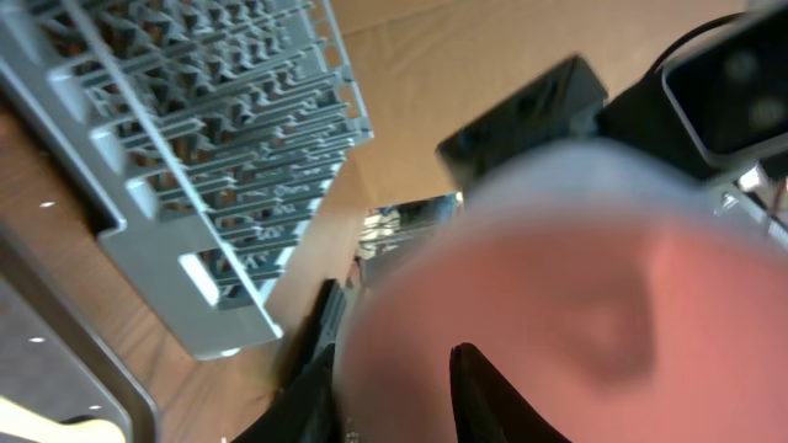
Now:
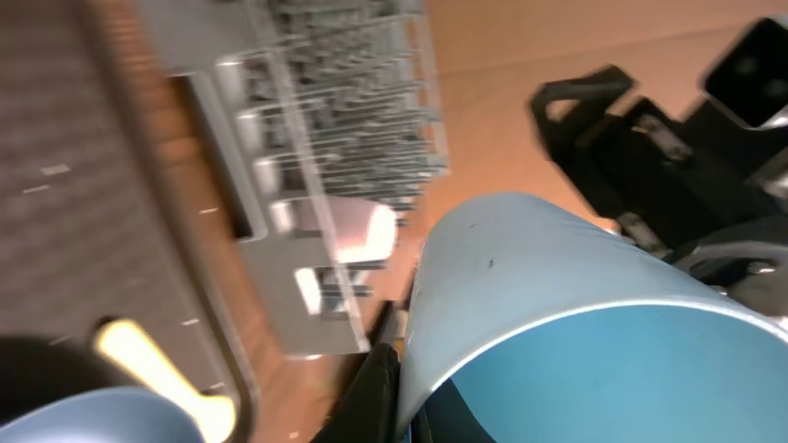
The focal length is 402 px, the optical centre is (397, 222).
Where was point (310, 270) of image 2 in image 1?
[194, 255]
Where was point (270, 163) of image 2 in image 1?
[111, 134]
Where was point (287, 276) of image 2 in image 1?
[172, 266]
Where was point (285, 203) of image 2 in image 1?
[141, 181]
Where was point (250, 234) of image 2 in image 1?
[114, 225]
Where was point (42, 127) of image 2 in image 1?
out of view
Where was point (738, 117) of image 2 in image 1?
moved
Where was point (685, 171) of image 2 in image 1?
moved
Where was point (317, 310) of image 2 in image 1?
[216, 300]
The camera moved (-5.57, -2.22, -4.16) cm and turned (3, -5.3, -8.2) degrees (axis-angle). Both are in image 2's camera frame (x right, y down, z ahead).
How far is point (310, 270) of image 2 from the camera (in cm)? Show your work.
In image 1: (194, 255)
Lens distortion: small
Without the rotation = (194, 255) rotated by (-3, 5.3, 8.2) degrees = (234, 249)
Disparity in x = 234 - 310 = -76 px
Pixels from centre = 234 - 397 = -163 px
Depth = (focal length * move right - pixels from centre * move ahead) / disparity = (402 * (-5.57) - (-163) * (-4.16)) / (-76) = (-2239.14 - 678.08) / (-76) = -2917.22 / (-76) = 38.4 cm
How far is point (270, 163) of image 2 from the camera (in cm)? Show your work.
In image 1: (111, 134)
Lens distortion: small
Without the rotation = (111, 134) rotated by (-3, 5.3, 8.2) degrees = (179, 126)
Disparity in x = 179 - 270 = -91 px
Pixels from centre = 179 - 397 = -218 px
Depth = (focal length * move right - pixels from centre * move ahead) / disparity = (402 * (-5.57) - (-218) * (-4.16)) / (-91) = (-2239.14 - 906.88) / (-91) = -3146.02 / (-91) = 34.6 cm
